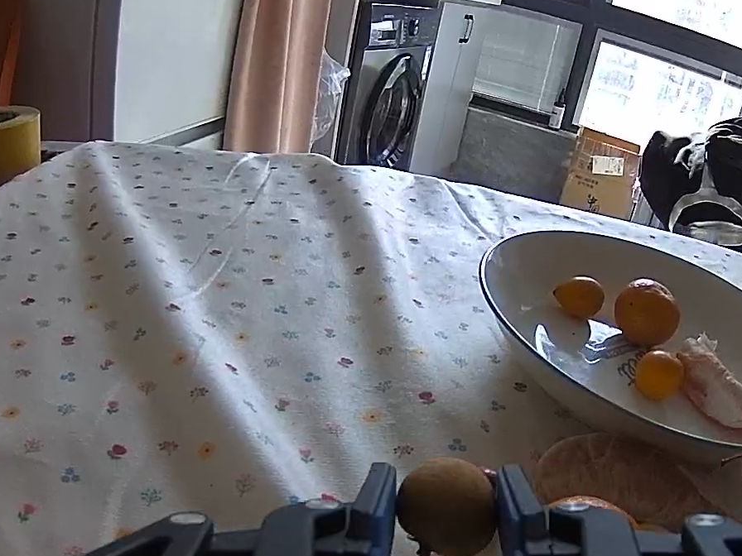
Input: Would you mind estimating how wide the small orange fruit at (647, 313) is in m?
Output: 0.036
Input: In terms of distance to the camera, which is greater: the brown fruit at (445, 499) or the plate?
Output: plate
